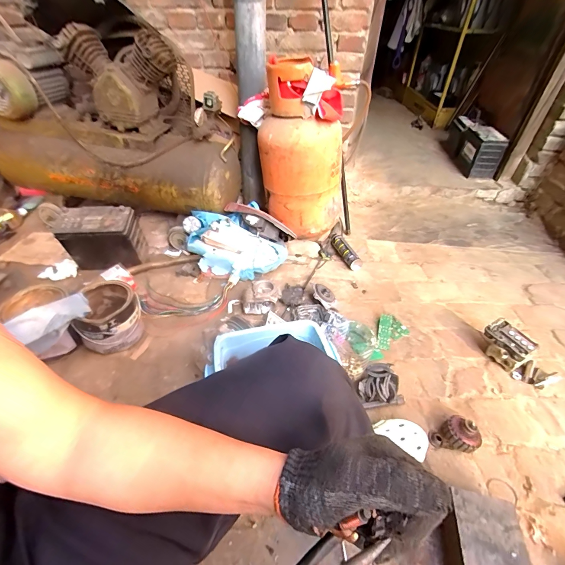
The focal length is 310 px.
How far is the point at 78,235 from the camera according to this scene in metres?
1.022

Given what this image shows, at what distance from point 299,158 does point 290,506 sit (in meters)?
1.056

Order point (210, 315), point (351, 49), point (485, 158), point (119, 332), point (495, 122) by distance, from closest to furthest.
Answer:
point (119, 332) < point (210, 315) < point (351, 49) < point (485, 158) < point (495, 122)

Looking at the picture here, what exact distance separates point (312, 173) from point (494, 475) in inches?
39.54

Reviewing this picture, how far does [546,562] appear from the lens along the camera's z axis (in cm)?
57.1

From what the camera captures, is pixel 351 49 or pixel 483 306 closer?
pixel 483 306

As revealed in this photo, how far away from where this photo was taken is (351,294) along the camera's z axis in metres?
1.131

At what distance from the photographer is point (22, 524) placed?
0.940 feet

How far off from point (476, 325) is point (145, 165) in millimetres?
1287

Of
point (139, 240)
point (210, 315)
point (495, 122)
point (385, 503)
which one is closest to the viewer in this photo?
point (385, 503)

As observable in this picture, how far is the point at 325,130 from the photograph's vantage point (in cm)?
106.5

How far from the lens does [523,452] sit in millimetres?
707

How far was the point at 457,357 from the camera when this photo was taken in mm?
900

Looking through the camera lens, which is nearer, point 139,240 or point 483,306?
point 483,306

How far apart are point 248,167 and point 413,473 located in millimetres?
1402

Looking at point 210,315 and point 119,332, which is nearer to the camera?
point 119,332

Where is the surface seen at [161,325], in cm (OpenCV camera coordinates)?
(-38.8, 13.6, 98.6)

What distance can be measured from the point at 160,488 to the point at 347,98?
1.581 meters

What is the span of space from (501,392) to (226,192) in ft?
3.558

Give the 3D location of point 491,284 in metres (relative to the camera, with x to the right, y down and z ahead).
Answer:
(0.782, 0.009, 1.156)

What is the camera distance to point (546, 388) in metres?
0.816

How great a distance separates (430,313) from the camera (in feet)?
3.392

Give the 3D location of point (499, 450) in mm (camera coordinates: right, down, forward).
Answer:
(502, 388, 714)
